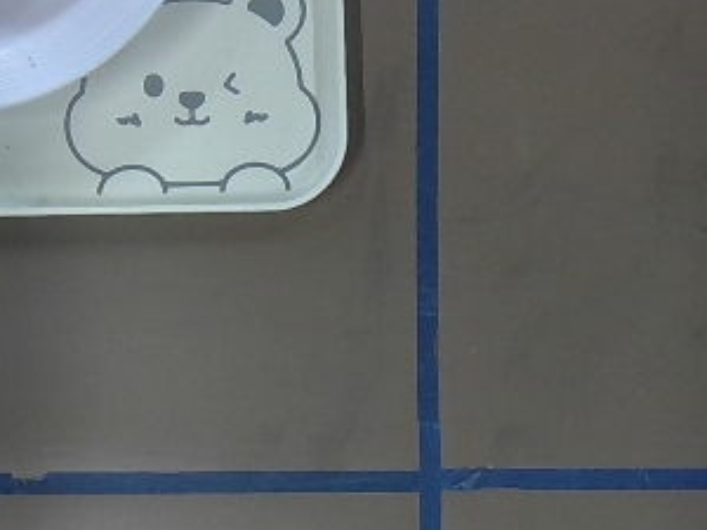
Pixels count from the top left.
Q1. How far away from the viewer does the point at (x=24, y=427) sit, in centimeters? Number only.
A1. 50.4

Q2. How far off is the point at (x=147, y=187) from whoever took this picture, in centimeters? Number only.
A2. 51.4

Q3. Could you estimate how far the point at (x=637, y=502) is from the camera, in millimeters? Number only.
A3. 495

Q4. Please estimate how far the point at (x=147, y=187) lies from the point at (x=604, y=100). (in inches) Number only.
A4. 8.5

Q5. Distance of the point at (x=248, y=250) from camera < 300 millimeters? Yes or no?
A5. no

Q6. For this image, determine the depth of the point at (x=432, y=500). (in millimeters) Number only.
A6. 498

